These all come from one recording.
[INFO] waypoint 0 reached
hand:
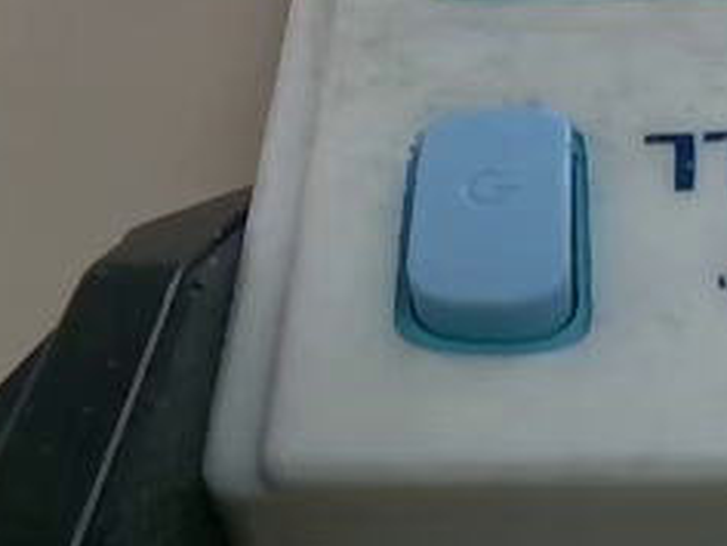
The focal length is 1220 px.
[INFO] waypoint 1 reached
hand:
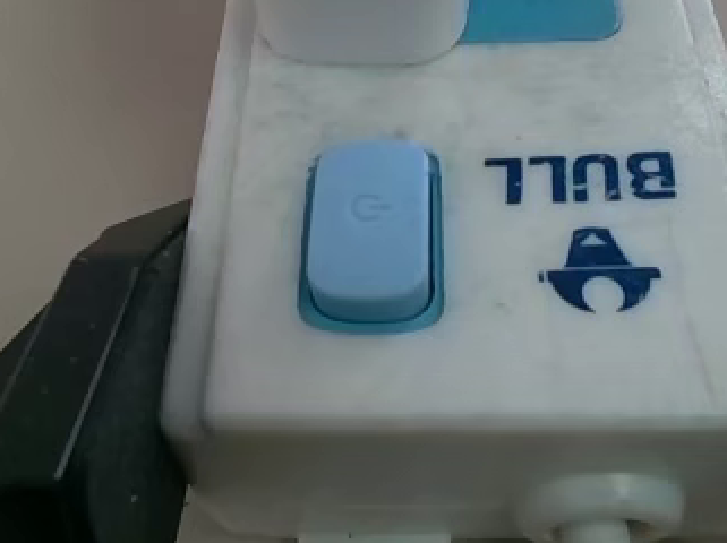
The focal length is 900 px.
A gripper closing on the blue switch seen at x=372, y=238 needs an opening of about 1.1 cm.
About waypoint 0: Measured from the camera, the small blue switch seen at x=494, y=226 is 8.1 cm away.
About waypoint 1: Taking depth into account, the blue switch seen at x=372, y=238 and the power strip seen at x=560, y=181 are 2.0 cm apart.
